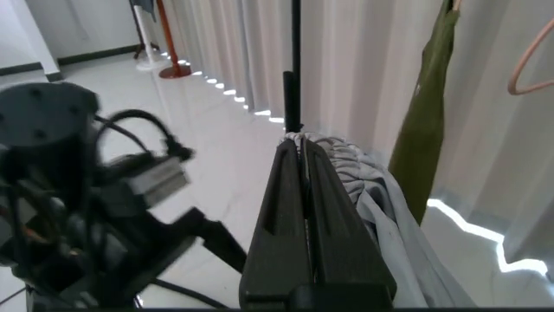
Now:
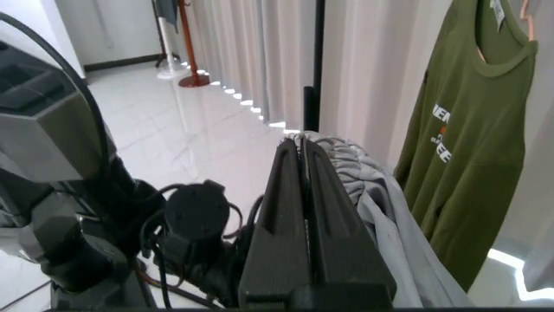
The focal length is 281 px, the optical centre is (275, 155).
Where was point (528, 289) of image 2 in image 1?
[507, 262]
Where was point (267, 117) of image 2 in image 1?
[252, 106]
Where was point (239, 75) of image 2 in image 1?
[220, 66]
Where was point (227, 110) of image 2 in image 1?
[210, 100]
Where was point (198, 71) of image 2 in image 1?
[179, 61]
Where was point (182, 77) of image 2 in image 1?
[162, 68]
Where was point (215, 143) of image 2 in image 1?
[199, 134]
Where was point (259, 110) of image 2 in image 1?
[243, 99]
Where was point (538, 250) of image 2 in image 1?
[517, 225]
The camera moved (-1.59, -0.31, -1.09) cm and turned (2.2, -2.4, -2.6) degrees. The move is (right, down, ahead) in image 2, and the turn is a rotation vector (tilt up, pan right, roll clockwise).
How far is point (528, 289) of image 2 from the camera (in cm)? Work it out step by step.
In image 1: (507, 262)
Lens distortion: small
With the camera's turn undone = (507, 262) rotated by (-2.2, 2.4, 2.6) degrees = (526, 290)
Parallax in x = 526 - 528 = -2 px, too small to triangulate
Depth ~ 101.7 cm
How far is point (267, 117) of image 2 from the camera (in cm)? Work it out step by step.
In image 1: (252, 106)
Lens distortion: small
With the camera's turn undone = (252, 106) rotated by (-2.2, 2.4, 2.6) degrees = (266, 116)
Parallax in x = 266 - 267 = -1 px, too small to triangulate
Depth ~ 222.8 cm
